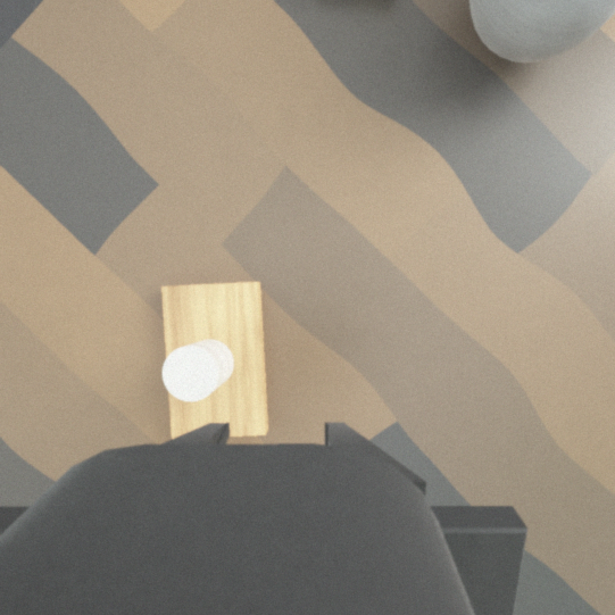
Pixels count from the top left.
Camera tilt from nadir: 3 deg
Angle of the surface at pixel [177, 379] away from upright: 90 deg
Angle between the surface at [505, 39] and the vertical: 4 deg
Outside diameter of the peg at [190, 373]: 2.6 cm
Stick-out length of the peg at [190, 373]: 2.9 cm
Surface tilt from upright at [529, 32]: 12 deg
